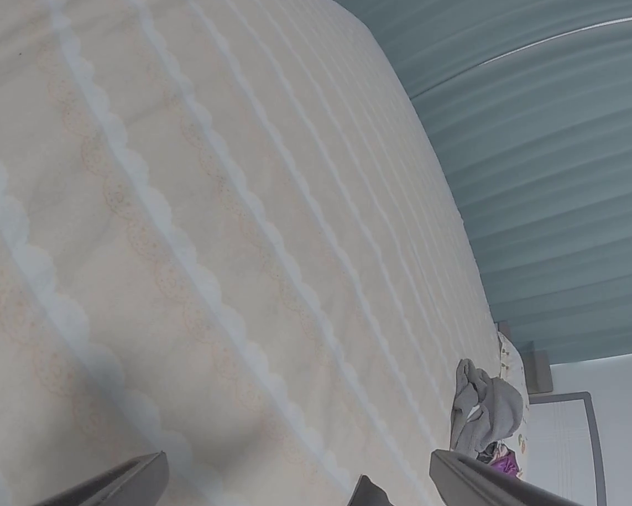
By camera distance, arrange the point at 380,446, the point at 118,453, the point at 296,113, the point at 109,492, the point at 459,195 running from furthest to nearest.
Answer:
the point at 459,195 > the point at 296,113 > the point at 380,446 > the point at 118,453 > the point at 109,492

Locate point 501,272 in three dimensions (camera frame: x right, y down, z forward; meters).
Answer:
(1.024, 0.066, 1.437)

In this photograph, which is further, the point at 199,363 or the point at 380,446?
the point at 380,446

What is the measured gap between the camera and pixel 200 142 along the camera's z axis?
204mm

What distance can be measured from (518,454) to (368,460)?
93.3 cm

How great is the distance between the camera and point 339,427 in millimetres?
216

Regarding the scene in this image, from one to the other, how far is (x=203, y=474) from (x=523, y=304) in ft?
5.96

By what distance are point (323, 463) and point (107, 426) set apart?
16.7cm

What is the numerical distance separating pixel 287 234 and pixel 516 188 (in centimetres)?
147.9

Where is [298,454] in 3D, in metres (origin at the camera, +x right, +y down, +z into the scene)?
(-0.012, 0.145, 0.175)

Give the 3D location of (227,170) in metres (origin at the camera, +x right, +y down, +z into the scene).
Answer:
(-0.066, -0.065, 0.215)

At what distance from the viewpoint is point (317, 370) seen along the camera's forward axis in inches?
8.62

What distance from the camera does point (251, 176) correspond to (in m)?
0.23

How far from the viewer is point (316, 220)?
282 millimetres

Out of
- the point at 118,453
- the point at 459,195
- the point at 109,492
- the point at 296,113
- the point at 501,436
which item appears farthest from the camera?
the point at 459,195

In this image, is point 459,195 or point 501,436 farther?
point 459,195

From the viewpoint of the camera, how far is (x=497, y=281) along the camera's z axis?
57.47 inches

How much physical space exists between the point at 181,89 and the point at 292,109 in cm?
14.4

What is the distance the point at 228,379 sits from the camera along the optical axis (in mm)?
157

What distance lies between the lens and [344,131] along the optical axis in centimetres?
41.2

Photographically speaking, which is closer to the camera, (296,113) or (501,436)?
(296,113)

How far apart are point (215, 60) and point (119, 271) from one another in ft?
0.74

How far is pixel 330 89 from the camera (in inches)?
17.03
